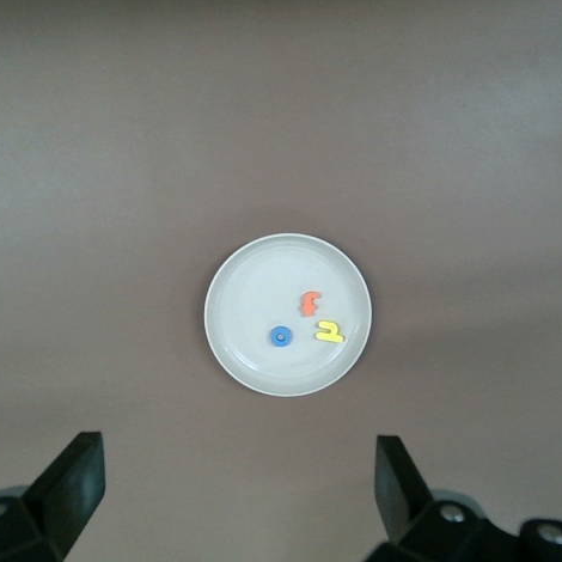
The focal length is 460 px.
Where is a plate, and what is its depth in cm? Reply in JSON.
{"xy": [288, 307], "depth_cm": 56.8}
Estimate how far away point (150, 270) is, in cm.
56.0
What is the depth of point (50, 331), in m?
0.57
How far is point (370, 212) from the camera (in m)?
0.56
